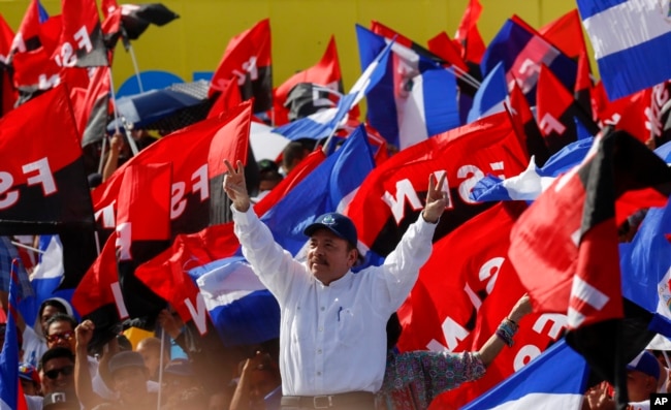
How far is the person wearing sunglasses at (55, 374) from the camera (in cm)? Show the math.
Edge pixels: (57, 347), (57, 391)
True span ≈ 22.7 cm
Span in pixels = 391 − 347 = 44 px
Focal length ≈ 3150 px
Distance = focal length × true span ÷ span in pixels = 3150 × 22.7 ÷ 44 = 1625.1 cm
